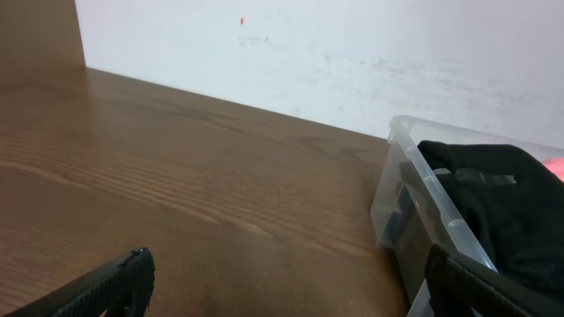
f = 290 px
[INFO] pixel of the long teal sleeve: long teal sleeve not visible
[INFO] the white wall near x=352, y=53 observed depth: 53.3 centimeters
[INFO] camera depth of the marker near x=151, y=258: not in the image
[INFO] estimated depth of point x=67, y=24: 58.4 centimeters
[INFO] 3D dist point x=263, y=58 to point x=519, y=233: 49.9 centimeters
